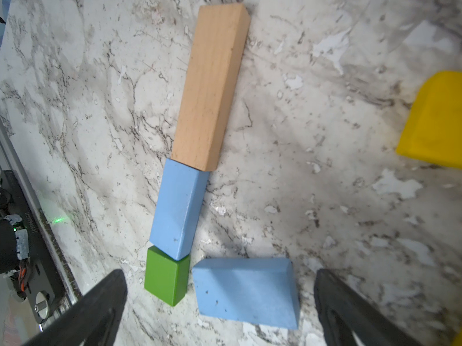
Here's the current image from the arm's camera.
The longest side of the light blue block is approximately 6.0 centimetres.
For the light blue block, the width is 3.2 centimetres.
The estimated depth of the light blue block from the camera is 13.0 centimetres.
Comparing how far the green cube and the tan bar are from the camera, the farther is the green cube.
